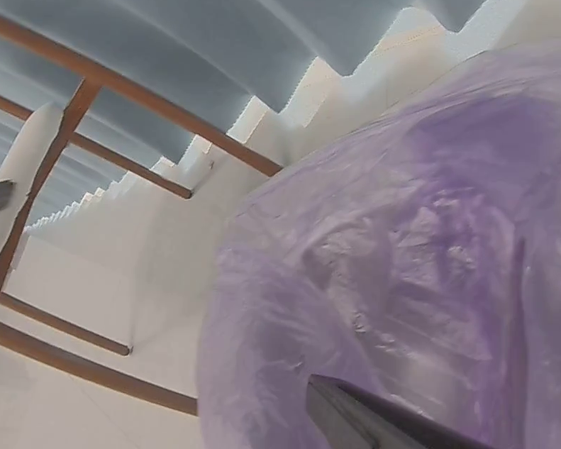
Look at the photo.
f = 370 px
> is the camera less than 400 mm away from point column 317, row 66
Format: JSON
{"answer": false}
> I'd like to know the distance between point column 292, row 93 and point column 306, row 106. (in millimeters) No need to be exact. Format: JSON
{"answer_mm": 37}
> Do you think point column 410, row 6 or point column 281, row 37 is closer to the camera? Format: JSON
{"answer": "point column 410, row 6"}
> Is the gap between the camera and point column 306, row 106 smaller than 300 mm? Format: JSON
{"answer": false}
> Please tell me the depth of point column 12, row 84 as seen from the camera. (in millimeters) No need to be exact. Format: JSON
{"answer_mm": 679}
